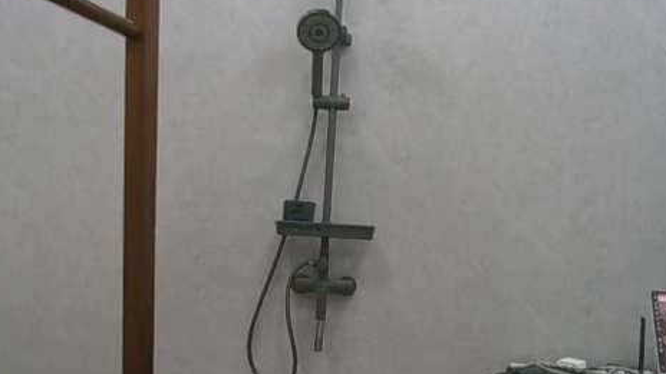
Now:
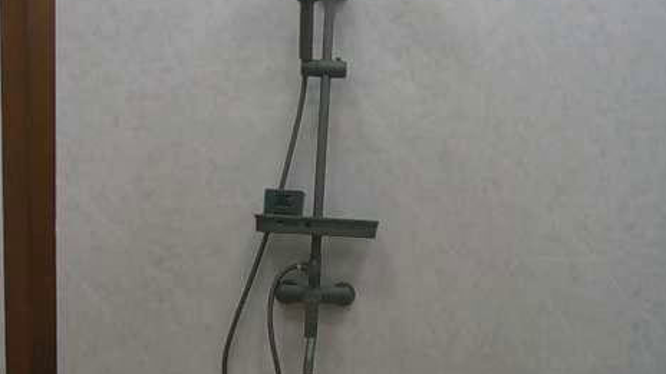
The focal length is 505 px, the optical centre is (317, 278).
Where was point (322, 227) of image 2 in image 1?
[329, 231]
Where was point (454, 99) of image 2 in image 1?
[437, 127]
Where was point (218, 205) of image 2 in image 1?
[245, 212]
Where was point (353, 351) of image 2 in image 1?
[355, 332]
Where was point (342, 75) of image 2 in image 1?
[345, 108]
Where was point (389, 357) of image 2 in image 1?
[384, 337]
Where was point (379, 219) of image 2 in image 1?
[376, 224]
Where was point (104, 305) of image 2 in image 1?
hidden
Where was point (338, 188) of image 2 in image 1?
[342, 199]
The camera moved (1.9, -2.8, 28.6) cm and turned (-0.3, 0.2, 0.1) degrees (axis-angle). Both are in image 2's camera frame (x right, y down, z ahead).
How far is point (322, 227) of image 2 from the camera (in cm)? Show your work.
In image 1: (329, 231)
Lens distortion: small
With the camera's turn undone = (329, 231) rotated by (0.3, -0.2, -0.1) degrees = (327, 228)
Disparity in x = 327 − 322 = 5 px, too small to triangulate
Estimated depth ≈ 116.2 cm
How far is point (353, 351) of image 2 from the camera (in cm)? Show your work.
In image 1: (355, 332)
Lens distortion: small
With the camera's turn undone = (355, 332) rotated by (0.3, -0.2, -0.1) degrees = (353, 329)
Disparity in y = 329 − 351 = -22 px
Pixels from centre = 329 − 278 = 51 px
Depth = (focal length × move down − pixels from centre × move ahead) ÷ disparity = (505 × (-2.8) − 51 × 28.6) ÷ (-22) = (-1414 − 1458.6) ÷ (-22) = -2872.6 ÷ (-22) = 130.6 cm
